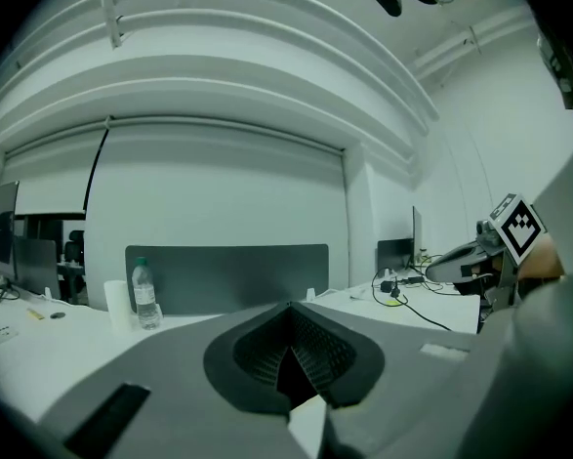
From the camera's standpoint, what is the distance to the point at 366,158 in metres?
0.975

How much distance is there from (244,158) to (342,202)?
76.1cm

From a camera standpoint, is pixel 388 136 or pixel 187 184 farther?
pixel 388 136

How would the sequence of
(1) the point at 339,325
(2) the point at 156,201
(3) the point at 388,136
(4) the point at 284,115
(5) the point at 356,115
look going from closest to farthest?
(1) the point at 339,325 < (2) the point at 156,201 < (4) the point at 284,115 < (5) the point at 356,115 < (3) the point at 388,136

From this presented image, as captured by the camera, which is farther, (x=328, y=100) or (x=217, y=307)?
(x=328, y=100)

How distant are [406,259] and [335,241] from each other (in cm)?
68.5

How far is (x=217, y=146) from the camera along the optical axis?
2.452ft

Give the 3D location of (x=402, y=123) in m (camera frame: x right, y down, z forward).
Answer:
(1.365, -1.261, 1.232)

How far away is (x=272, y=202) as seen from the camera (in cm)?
85.9

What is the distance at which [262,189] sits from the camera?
83.9 cm

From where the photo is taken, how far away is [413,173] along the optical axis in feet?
4.511

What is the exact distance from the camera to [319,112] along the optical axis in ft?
2.712

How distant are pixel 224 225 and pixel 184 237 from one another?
0.209 m

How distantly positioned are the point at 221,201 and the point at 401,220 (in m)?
1.492

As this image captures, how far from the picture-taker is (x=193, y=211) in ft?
2.246

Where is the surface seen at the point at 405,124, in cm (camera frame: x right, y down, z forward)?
(146.2, -130.5, 127.6)

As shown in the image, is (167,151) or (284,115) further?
(284,115)

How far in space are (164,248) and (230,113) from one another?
81.6cm

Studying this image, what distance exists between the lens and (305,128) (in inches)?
34.90

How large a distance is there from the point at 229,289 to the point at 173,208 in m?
0.513

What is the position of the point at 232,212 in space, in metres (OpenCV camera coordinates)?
(-0.287, -0.091, 0.764)

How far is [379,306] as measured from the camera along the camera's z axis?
1.602 ft

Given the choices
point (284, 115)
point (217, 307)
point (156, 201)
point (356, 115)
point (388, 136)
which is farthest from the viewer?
point (388, 136)
